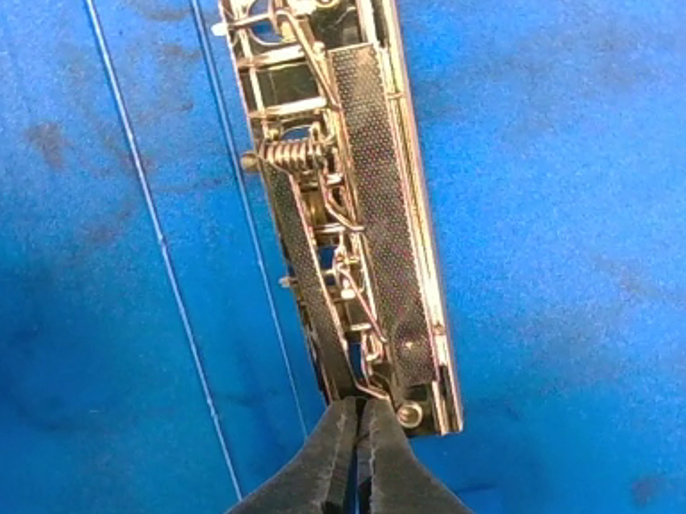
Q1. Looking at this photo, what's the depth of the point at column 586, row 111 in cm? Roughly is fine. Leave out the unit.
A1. 14

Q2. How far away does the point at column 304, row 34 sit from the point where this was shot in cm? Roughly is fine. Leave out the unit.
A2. 13

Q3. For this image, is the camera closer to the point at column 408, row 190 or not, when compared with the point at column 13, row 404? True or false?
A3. true

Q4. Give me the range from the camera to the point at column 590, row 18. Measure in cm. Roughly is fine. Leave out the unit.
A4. 13

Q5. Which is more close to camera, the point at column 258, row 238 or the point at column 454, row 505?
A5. point at column 454, row 505

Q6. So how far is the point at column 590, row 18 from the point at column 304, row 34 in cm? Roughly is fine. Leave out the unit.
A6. 5

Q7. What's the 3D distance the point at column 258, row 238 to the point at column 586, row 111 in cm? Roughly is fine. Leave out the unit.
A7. 7

